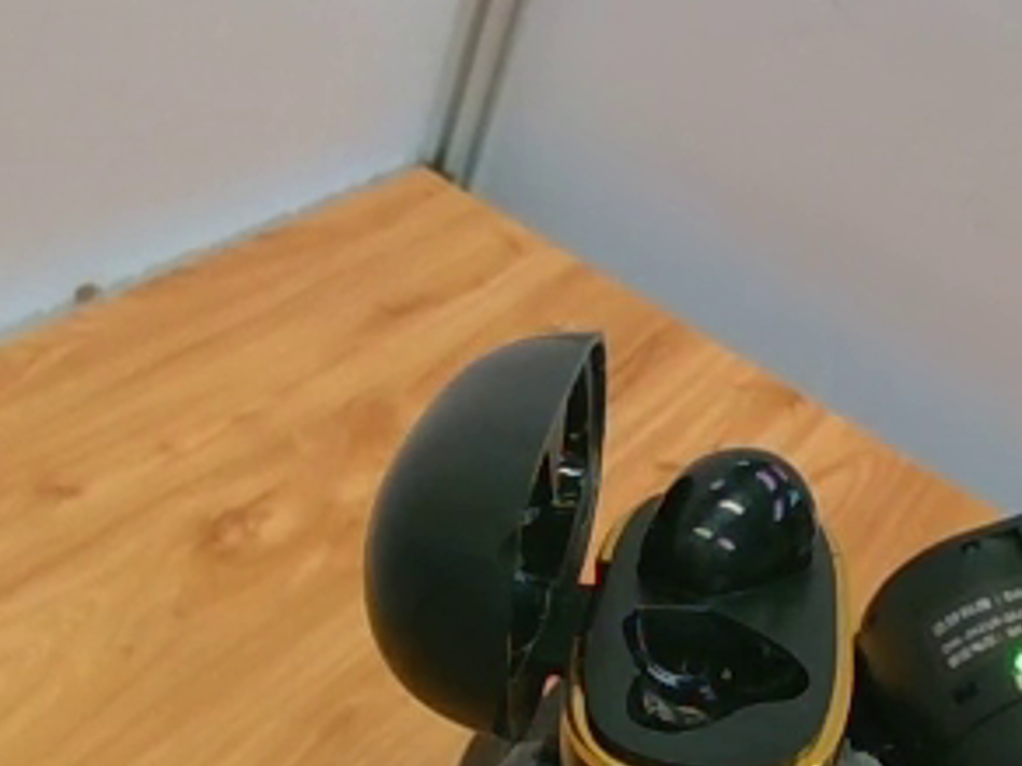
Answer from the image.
the tiny black earbud near (733, 533) breadth:
1.4 centimeters
